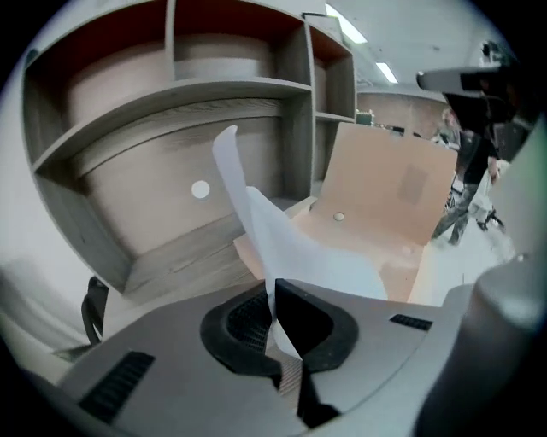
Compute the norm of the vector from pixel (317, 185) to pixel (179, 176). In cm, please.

Just about 49.1 cm.

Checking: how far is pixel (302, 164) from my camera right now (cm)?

I'd estimate 38.2 cm.

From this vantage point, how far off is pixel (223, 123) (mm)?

Roughly 287 mm.

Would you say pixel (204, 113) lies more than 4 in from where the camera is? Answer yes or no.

yes

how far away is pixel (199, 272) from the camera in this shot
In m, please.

Its depth is about 0.271 m.

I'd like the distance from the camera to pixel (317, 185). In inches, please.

It's roughly 20.3 in from the lens.

